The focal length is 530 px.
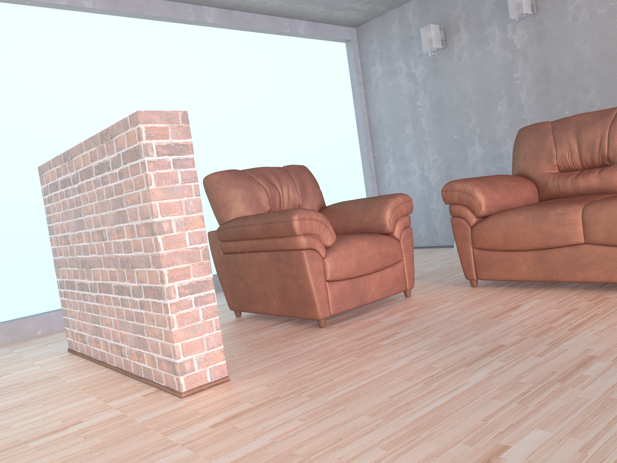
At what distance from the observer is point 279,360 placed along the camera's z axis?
2.27 metres

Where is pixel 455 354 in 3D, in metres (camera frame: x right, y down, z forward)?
(0.55, 0.46, 2.01)

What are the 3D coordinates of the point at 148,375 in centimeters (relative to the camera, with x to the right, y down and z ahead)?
(-66, 59, 219)

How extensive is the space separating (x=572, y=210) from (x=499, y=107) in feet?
7.55

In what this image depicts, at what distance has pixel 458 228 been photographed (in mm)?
3205

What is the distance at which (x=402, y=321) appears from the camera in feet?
8.67

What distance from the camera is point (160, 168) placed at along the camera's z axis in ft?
6.42

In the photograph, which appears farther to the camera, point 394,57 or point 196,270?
point 394,57

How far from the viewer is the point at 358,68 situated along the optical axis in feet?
19.3

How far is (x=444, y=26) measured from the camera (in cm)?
505

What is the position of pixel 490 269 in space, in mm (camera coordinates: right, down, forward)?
(1048, 221, 3081)

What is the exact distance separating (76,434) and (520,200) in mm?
2731

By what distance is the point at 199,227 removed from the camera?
6.71ft

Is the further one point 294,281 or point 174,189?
point 294,281

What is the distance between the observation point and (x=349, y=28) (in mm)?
5822

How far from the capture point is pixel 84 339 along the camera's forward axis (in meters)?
2.79

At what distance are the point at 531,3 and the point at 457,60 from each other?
0.80 meters

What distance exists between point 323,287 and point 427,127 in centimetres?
316

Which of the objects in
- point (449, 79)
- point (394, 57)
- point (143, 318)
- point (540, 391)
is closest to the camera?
point (540, 391)

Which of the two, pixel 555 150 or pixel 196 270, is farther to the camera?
pixel 555 150

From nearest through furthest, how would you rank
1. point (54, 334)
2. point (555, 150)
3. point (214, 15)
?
1. point (555, 150)
2. point (54, 334)
3. point (214, 15)

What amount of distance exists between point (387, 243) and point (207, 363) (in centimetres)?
136

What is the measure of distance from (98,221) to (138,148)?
59cm
